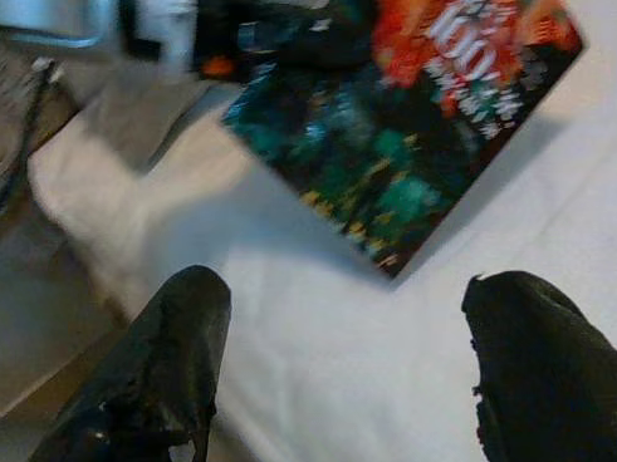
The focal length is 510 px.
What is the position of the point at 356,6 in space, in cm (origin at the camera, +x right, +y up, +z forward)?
(2.6, 12.1, 27.9)

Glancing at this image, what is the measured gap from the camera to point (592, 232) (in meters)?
0.30

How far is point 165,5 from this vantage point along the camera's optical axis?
0.783 feet

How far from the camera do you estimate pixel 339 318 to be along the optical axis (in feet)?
1.00

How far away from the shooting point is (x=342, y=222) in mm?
300

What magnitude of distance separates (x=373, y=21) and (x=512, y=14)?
0.291ft

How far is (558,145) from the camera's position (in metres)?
0.35

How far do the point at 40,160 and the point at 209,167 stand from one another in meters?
0.20

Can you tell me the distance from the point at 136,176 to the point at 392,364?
0.892 feet

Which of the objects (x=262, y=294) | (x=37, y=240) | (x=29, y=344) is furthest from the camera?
(x=29, y=344)

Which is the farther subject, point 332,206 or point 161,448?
point 332,206

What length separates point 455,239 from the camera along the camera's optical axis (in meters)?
0.31

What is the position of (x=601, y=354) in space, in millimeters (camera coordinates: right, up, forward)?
(41, -17, 70)

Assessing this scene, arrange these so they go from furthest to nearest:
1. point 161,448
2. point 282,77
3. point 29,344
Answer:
point 29,344, point 282,77, point 161,448

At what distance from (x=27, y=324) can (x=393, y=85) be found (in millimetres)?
814

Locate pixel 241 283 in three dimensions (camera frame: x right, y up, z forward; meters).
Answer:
(-0.045, -0.036, 0.346)

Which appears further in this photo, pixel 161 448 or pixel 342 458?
pixel 342 458

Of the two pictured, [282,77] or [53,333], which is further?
[53,333]

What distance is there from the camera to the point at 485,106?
1.021ft

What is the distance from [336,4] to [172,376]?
252 mm

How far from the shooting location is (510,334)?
0.08 metres

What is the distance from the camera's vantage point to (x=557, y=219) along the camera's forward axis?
0.31 m

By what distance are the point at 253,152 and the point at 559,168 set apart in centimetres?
20.2
